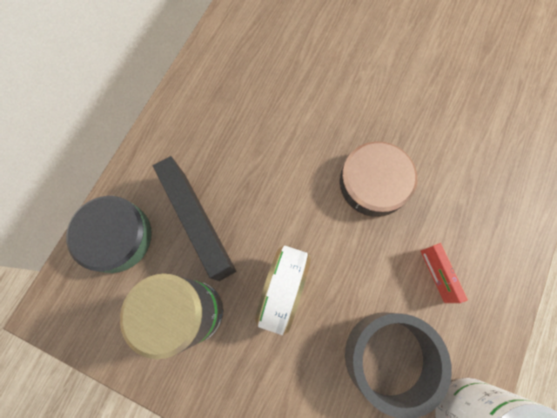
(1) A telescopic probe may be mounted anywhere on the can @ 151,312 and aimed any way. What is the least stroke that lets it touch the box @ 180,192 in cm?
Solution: Roughly 0.9 centimetres.
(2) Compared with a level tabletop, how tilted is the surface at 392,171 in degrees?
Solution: Roughly 0°.
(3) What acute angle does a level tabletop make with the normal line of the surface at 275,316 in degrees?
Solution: Roughly 51°.
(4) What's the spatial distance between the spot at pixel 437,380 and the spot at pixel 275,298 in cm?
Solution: Roughly 17.9 centimetres.
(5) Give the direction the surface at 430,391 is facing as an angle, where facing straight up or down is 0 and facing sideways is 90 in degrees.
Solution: Roughly 89°.
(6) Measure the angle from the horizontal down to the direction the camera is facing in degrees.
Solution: Roughly 75°.
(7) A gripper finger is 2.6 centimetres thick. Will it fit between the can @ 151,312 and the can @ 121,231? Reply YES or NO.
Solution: YES.
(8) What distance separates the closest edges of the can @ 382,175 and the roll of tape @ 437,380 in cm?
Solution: Roughly 10.8 centimetres.
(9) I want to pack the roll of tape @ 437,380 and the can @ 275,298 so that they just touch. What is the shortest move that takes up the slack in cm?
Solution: Roughly 6.6 centimetres.
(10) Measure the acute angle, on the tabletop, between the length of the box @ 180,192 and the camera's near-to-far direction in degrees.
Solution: Roughly 28°.
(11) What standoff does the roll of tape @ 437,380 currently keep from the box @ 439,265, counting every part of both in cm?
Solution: Roughly 4.1 centimetres.
